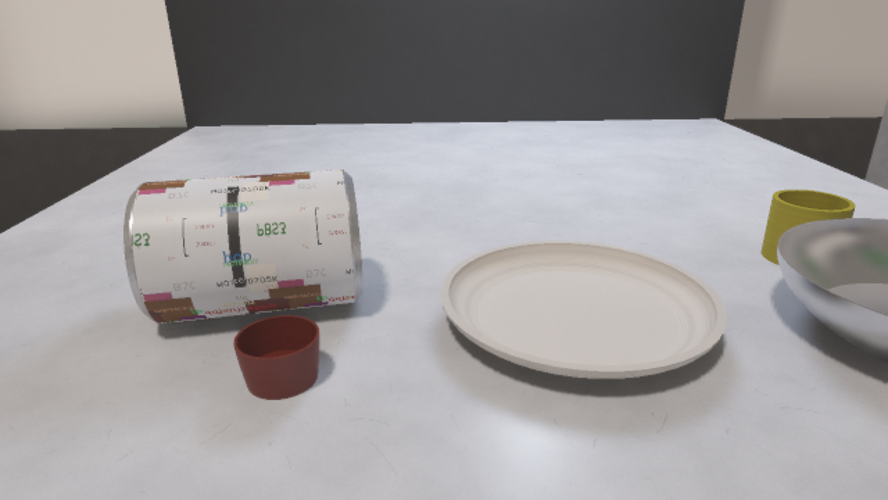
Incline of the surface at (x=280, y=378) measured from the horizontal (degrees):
83
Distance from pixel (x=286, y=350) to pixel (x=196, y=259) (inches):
2.4
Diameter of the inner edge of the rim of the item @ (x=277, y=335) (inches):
1.4
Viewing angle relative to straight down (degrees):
67
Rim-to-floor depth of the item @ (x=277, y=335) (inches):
0.7
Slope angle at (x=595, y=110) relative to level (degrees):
90
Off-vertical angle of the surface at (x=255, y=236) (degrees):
27
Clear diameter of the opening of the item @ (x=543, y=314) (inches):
5.3
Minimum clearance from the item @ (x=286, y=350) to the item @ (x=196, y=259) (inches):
0.9
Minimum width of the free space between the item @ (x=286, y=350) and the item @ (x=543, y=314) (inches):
2.5
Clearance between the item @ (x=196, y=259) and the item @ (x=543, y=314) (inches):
1.6
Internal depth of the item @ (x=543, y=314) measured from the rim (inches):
0.5
